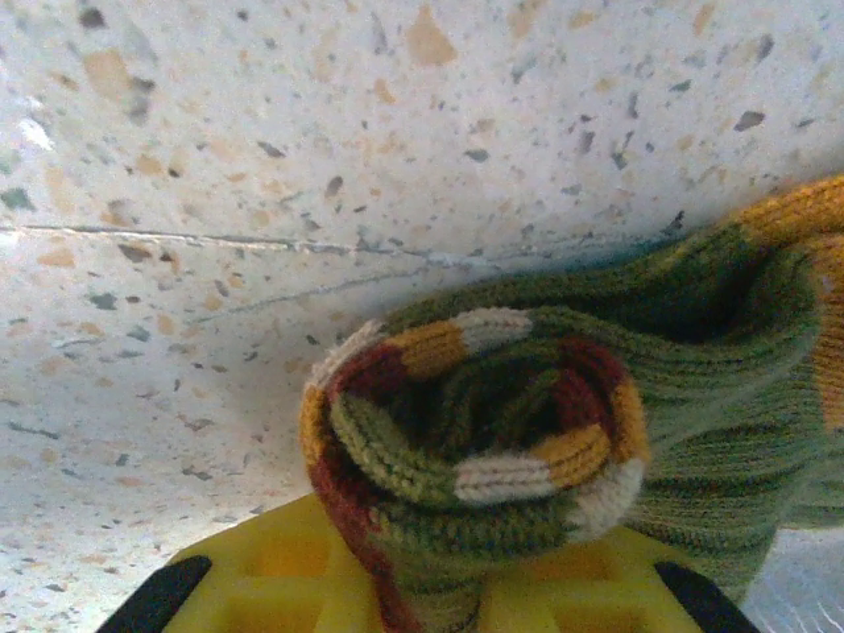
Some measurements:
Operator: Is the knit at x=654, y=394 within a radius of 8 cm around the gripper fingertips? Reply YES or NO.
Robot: YES
